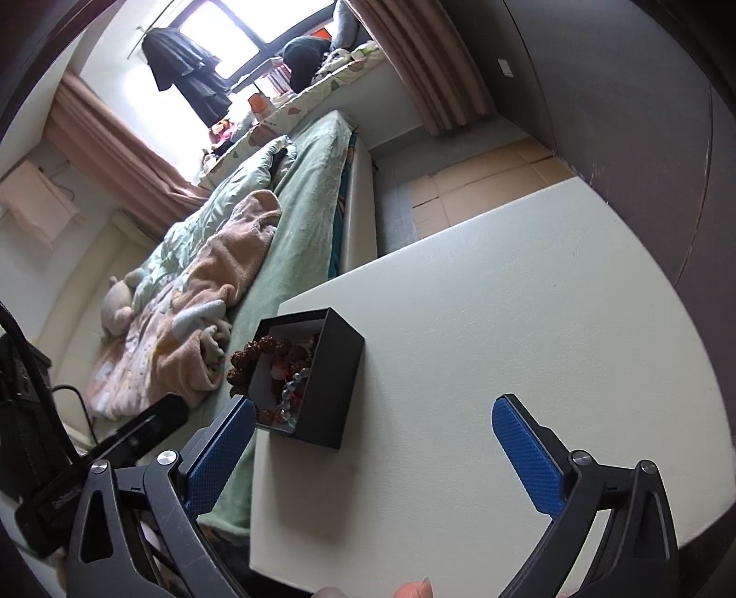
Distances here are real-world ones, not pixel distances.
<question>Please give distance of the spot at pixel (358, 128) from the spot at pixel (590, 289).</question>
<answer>roughly 165.0 centimeters</answer>
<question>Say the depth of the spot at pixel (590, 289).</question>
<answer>roughly 17.7 centimeters</answer>
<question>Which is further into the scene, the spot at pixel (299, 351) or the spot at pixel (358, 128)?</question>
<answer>the spot at pixel (358, 128)</answer>
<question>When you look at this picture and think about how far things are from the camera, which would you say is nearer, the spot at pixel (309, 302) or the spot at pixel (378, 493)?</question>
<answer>the spot at pixel (378, 493)</answer>
